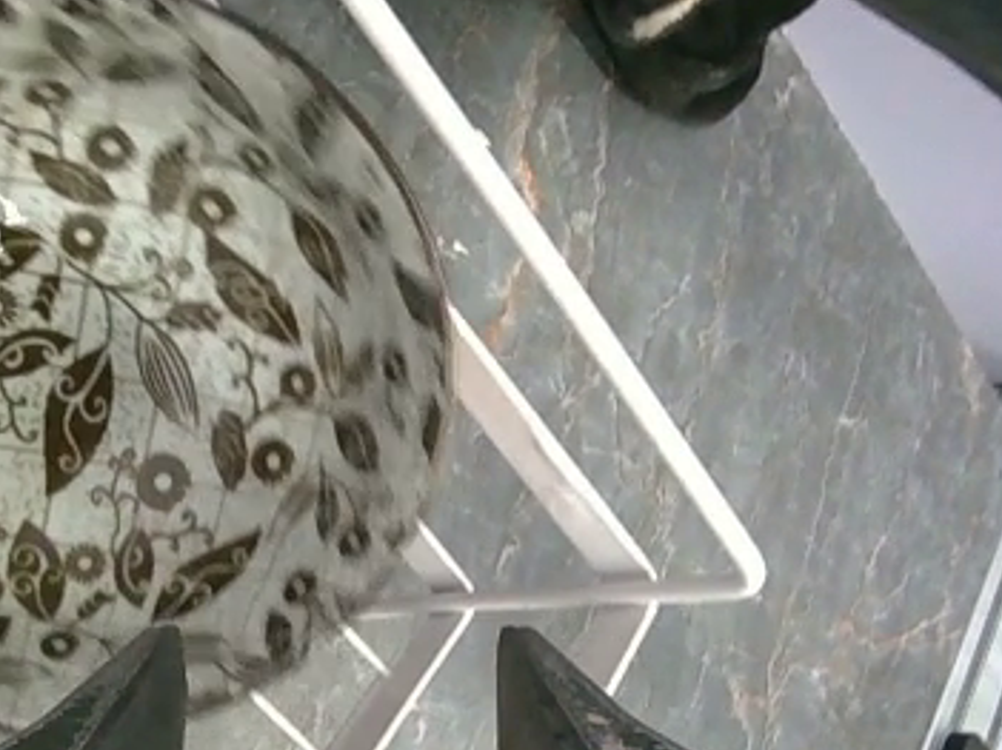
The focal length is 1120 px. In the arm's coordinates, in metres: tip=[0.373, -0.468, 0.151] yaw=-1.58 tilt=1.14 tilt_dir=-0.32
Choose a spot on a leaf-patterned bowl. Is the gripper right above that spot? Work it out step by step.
Leaf-patterned bowl: pixel (61, 332)
Where the gripper would land: (25, 665)
Offset right in the picture ≈ -0.016 m (measured parallel to the ground, though from here the point appears right of the landing spot)
Offset up in the picture ≈ 0.060 m
Picture right, in the arm's axes = (cos(yaw), sin(yaw)) = (cos(-1.58), sin(-1.58)) = (-0.009, -1.000)
Picture up, in the arm's axes = (-sin(yaw), cos(yaw)) = (1.000, -0.009)
Move = offset right · picture right + offset up · picture up = -0.016 · (-0.009, -1.000) + 0.060 · (1.000, -0.009) = (0.060, 0.015) m
New position = tip + move = (0.373, -0.468) + (0.060, 0.015) = (0.433, -0.453) m
Length of the move = √(0.060² + 0.015²) = 0.062 m
Lined up (within 0.02 m)? 0.062 ≥ 0.02, so no
